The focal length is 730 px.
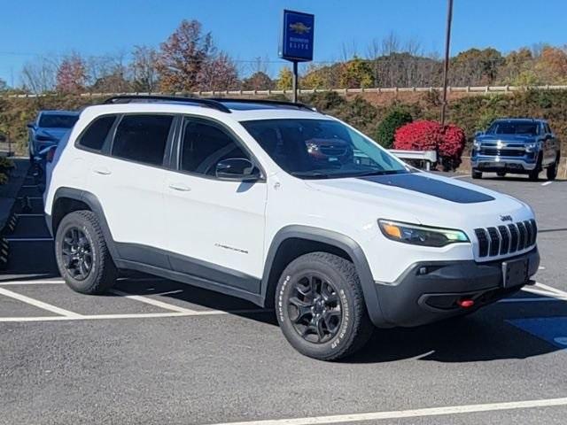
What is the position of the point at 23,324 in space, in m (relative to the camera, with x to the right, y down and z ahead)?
(-2.16, 0.93, 6.07)

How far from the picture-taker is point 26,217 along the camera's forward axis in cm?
1224

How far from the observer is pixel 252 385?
4.76 m

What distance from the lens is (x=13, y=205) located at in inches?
496

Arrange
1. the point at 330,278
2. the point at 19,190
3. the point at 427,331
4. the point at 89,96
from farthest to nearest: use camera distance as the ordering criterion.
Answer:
the point at 89,96 > the point at 19,190 > the point at 427,331 > the point at 330,278

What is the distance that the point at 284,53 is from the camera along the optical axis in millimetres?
22750

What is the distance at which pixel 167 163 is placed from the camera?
6250 millimetres

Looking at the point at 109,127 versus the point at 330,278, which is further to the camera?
the point at 109,127

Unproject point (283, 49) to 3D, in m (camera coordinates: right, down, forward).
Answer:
(-0.01, -5.09, 22.78)

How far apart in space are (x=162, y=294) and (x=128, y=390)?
2.64m

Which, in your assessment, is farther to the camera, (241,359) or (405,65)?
(405,65)

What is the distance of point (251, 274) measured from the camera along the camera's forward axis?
5.60 meters

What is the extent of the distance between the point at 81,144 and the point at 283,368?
3337mm

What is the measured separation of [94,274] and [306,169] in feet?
8.07

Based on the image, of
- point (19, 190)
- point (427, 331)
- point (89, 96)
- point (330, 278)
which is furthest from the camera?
point (89, 96)

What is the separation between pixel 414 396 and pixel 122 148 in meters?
3.59

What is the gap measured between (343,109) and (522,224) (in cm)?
4785

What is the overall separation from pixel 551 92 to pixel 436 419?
46761mm

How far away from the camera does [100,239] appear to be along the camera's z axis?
681cm

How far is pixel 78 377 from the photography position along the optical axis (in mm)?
4828

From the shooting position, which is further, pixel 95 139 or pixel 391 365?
pixel 95 139

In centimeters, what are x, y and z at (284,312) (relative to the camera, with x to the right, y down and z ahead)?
(1, 74, 543)

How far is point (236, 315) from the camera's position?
21.3ft
